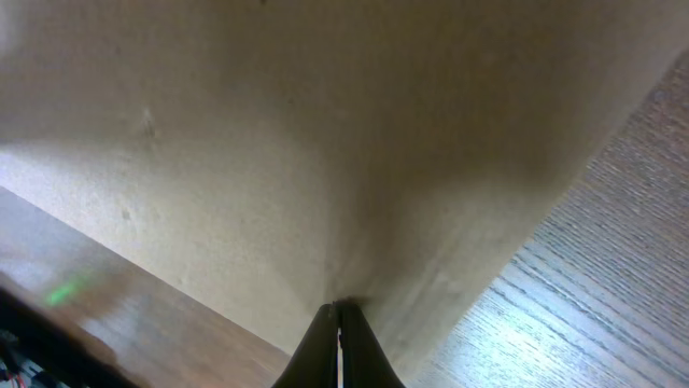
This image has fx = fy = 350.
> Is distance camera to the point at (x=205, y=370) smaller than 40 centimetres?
yes
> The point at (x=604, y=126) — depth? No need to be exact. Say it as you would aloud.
fifteen centimetres
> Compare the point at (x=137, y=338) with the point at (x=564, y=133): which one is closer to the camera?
the point at (x=564, y=133)
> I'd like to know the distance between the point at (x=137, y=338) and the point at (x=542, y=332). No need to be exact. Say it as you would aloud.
thirty-three centimetres
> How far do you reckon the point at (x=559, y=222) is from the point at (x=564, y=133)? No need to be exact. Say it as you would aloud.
four centimetres
